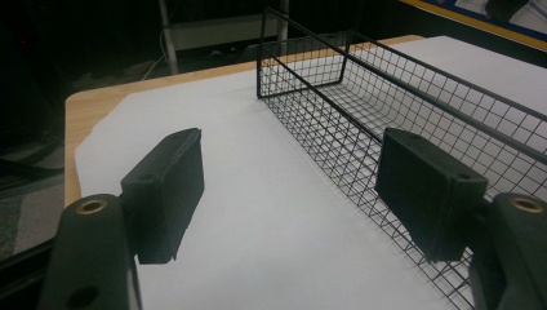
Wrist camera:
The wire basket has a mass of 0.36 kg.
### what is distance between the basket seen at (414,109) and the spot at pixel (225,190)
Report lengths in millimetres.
295 mm

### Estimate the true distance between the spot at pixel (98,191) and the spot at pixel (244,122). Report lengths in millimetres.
176 mm

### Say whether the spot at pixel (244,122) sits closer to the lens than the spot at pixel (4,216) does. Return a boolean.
True

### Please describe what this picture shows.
A two-fingered gripper is positioned over a table covered with a white sheet, with a black wire mesh basket on the right.

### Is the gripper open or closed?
It is open.

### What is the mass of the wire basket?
0.36 kg

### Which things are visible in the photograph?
A black wire basket, a table, a white covering and two dark gripper fingers are visible.

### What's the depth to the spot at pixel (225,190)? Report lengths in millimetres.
265 mm

